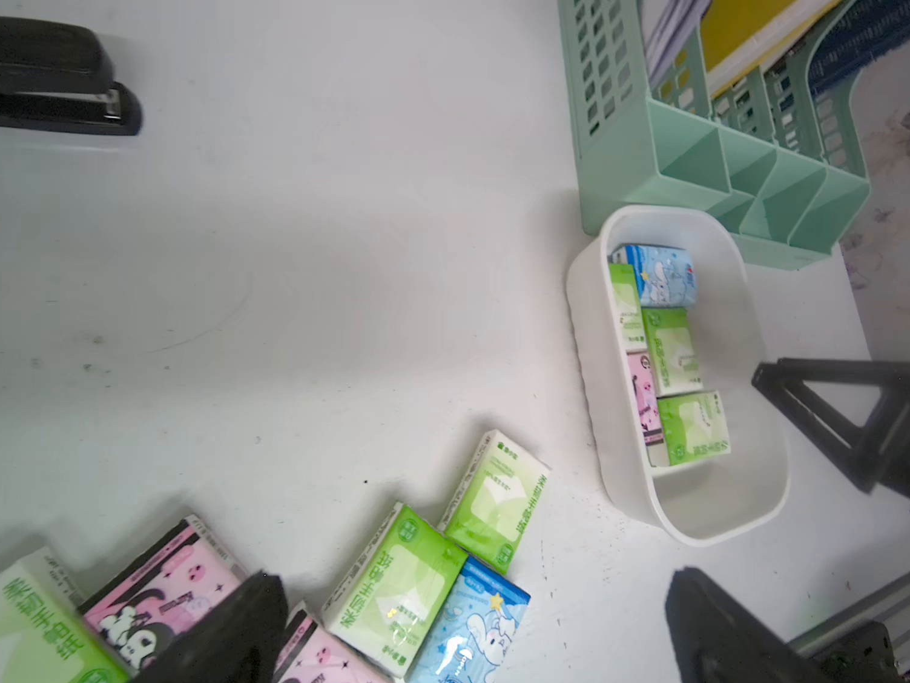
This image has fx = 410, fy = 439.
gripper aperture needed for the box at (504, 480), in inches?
roughly 2.1 inches
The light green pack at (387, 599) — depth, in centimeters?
roughly 23.5 centimeters
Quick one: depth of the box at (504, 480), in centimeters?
roughly 27.6 centimeters
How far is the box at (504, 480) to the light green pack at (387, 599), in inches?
roughly 3.8 inches
